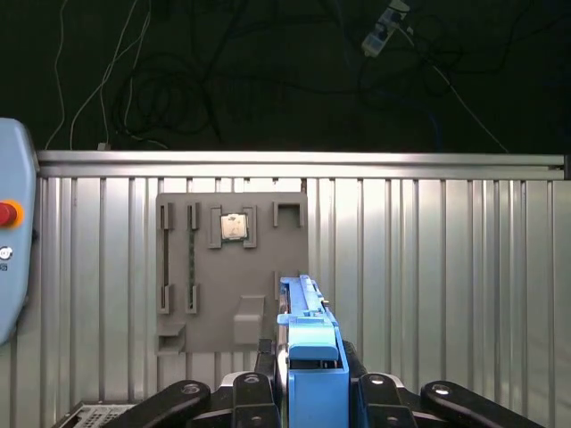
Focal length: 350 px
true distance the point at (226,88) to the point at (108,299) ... 102.9 cm
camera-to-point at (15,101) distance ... 130.8 cm
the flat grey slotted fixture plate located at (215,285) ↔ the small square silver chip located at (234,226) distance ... 8.6 cm
